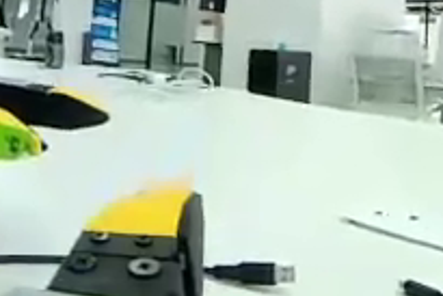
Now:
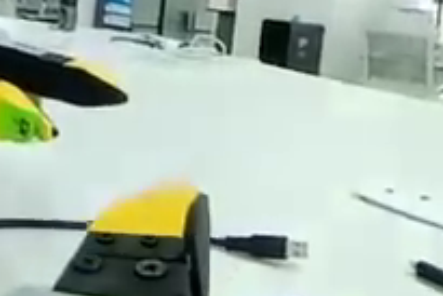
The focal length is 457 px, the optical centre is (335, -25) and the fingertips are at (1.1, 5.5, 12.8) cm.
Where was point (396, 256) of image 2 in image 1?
[385, 276]
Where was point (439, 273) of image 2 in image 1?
[428, 291]
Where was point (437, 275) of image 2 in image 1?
[425, 293]
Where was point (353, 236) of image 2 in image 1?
[341, 259]
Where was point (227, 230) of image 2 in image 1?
[215, 259]
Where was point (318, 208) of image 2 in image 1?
[307, 233]
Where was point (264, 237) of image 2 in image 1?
[252, 264]
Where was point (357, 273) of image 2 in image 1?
[346, 294]
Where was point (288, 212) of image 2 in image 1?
[276, 239]
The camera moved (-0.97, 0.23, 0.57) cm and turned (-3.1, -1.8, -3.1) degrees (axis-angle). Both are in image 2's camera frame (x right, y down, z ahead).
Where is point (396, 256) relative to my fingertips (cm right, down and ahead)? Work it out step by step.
In image 1: (385, 276)
Lens distortion: too large to triangulate
Depth by eye ≈ 26.5 cm
Right of the camera ≈ 4.1 cm
Down from the camera ≈ 19.0 cm
Offset = (right, down, depth) - fingertips = (4.1, 19.0, 26.5) - (1.1, 5.5, 12.8) = (3.0, 13.5, 13.7) cm
Between the fingers? no
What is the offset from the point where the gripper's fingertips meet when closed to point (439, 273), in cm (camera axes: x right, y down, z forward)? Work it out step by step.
In image 1: (428, 291)
Lens distortion: too large to triangulate
Depth by eye ≈ 22.9 cm
Right of the camera ≈ 6.3 cm
Down from the camera ≈ 18.1 cm
Offset = (right, down, depth) - fingertips = (6.3, 18.1, 22.9) - (1.1, 5.5, 12.8) = (5.2, 12.6, 10.1) cm
Between the fingers? no
